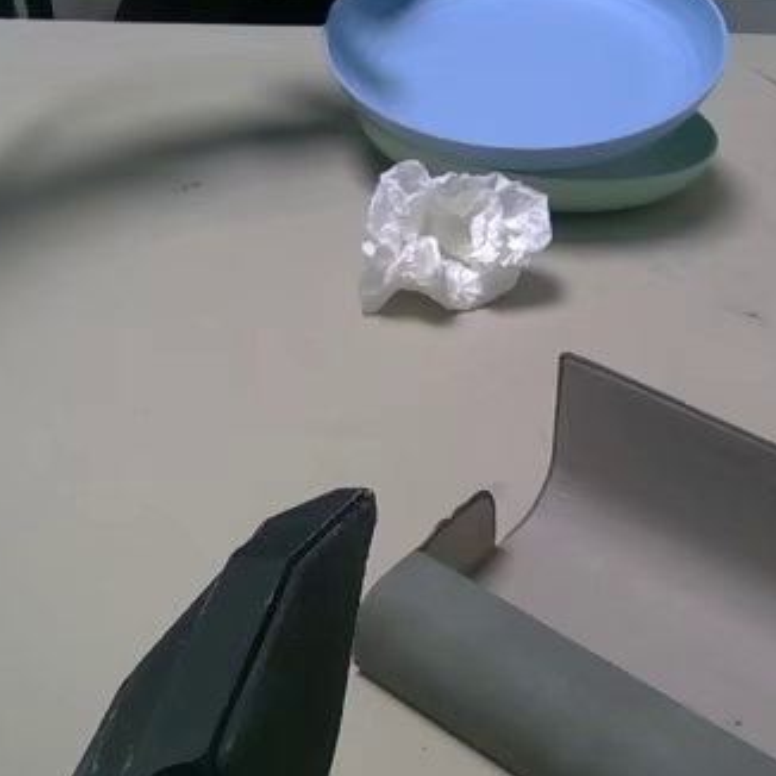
- What would the coordinates of the tissue be in the camera's reference frame (x right, y down, z forward), in cm?
= (-2.8, -8.2, 37.1)
